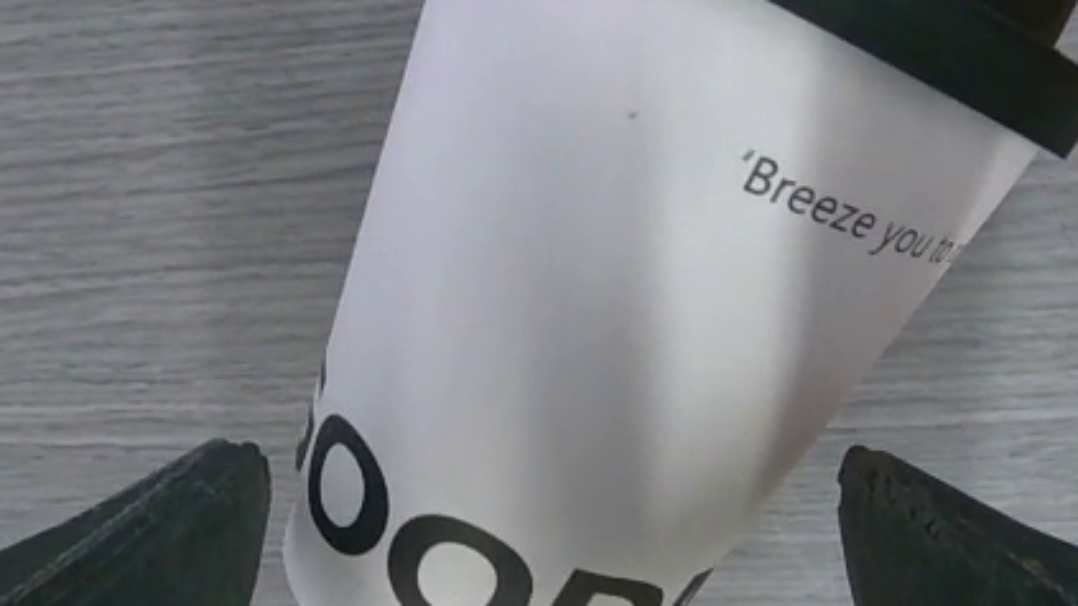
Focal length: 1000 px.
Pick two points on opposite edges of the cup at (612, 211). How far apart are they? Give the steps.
Actual size ≈ 6.8 cm
Opposite edges: (384, 157), (932, 287)
Size in pixels = √((932 − 384)² + (287 − 157)²) = 563 px
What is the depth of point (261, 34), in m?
0.185
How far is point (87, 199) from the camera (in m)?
0.194
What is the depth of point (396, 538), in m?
0.131
